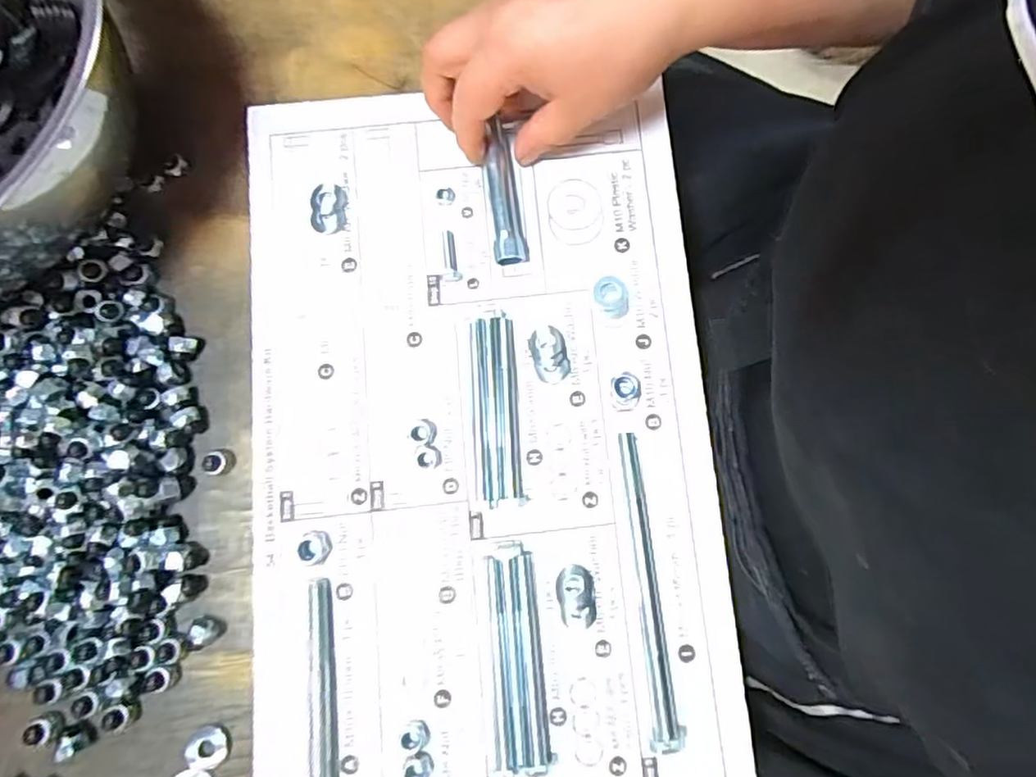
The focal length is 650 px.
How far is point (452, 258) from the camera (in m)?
0.36
